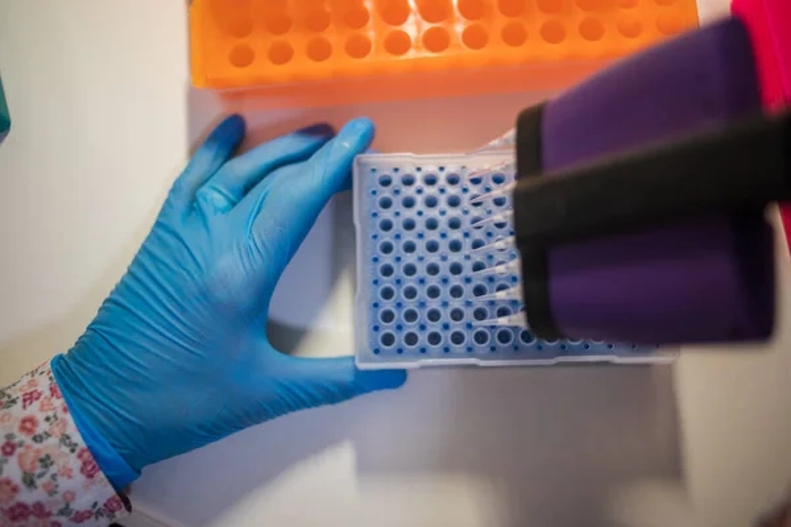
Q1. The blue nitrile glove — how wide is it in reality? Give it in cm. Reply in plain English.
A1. The breadth of the blue nitrile glove is about 11.5 centimeters.

